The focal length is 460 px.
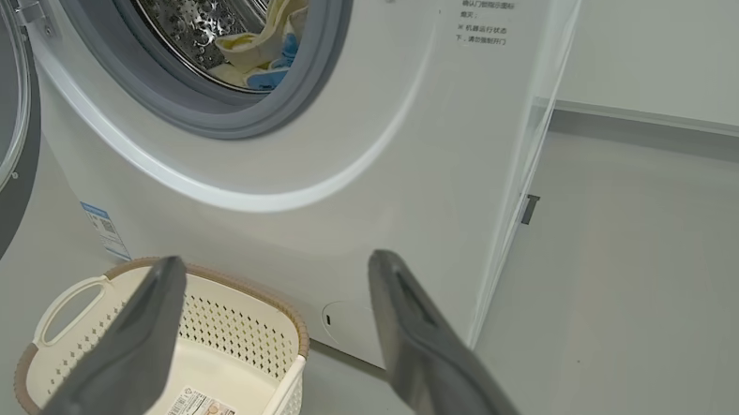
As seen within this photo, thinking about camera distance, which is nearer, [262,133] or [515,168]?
[515,168]

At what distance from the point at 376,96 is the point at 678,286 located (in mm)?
599

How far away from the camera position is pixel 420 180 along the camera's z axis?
14.78 inches

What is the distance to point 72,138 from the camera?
552mm

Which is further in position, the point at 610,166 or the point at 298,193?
the point at 610,166

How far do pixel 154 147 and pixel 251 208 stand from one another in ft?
0.502

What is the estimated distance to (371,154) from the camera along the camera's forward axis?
0.385m

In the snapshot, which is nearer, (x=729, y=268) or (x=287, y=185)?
(x=287, y=185)

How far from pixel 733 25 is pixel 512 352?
0.638m

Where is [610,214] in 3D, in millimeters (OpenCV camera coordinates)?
(393, 13, 859)

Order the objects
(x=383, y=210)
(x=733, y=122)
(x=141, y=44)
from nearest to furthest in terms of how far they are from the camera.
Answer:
1. (x=383, y=210)
2. (x=141, y=44)
3. (x=733, y=122)

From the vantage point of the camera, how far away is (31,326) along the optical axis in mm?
644

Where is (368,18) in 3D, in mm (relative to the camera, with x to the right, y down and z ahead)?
(-2, -132, 330)

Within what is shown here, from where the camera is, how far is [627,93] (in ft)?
3.076

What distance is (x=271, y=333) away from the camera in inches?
21.11

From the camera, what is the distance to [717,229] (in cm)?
83.2

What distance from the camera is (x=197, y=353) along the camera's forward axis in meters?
0.609

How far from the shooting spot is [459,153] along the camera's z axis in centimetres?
34.8

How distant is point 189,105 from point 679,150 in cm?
94.7

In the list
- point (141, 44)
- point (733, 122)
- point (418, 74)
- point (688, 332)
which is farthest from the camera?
point (733, 122)

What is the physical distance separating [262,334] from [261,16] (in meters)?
0.415

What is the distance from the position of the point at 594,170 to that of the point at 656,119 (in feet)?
0.474

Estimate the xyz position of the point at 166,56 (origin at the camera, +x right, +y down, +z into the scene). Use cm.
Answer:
(-23.2, -17.5, 50.3)
